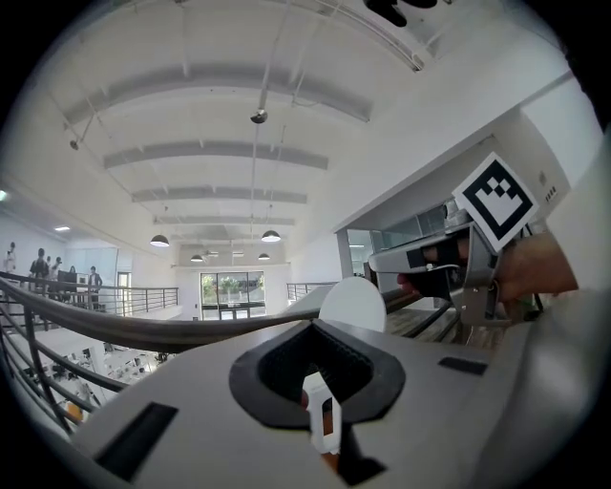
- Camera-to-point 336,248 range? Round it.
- about 3.7 meters
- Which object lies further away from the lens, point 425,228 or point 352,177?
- point 425,228
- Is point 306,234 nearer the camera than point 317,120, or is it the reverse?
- point 317,120
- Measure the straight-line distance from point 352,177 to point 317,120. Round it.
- about 1.3 meters
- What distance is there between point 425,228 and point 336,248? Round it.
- about 2.4 meters
